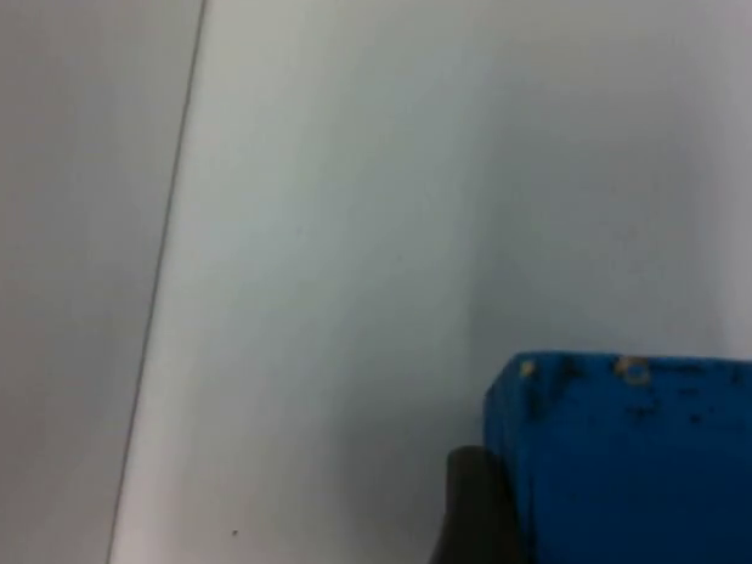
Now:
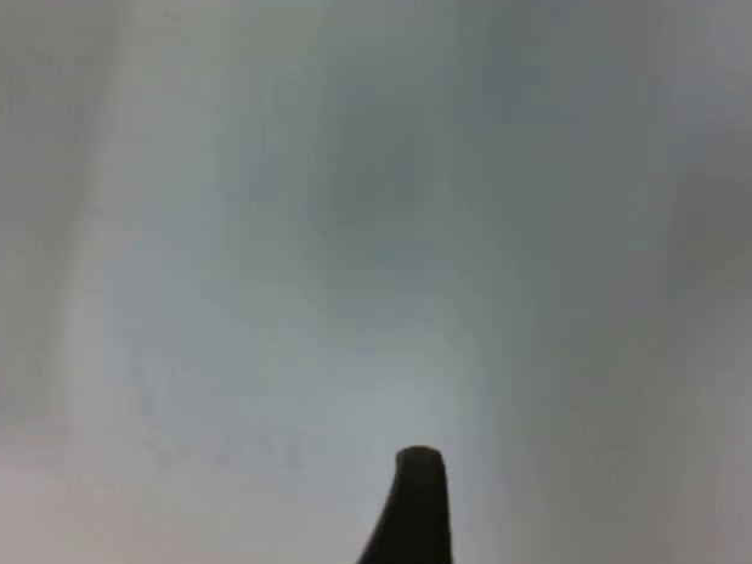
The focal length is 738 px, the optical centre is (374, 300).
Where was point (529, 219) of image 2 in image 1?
out of view
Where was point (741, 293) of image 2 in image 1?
out of view
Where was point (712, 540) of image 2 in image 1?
out of view
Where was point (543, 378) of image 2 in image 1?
out of view
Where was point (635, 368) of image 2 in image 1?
out of view
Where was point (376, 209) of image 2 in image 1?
out of view
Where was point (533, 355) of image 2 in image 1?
out of view
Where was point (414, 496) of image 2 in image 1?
on the gripper
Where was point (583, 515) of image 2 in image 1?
out of view
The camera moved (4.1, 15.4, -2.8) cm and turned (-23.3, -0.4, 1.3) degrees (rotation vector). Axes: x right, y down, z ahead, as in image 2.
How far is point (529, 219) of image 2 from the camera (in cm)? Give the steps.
In image 1: out of view, so can't triangulate
Estimated depth ~ 20.5 cm
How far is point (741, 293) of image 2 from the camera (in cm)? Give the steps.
In image 1: out of view, so can't triangulate
Estimated depth ~ 20.5 cm
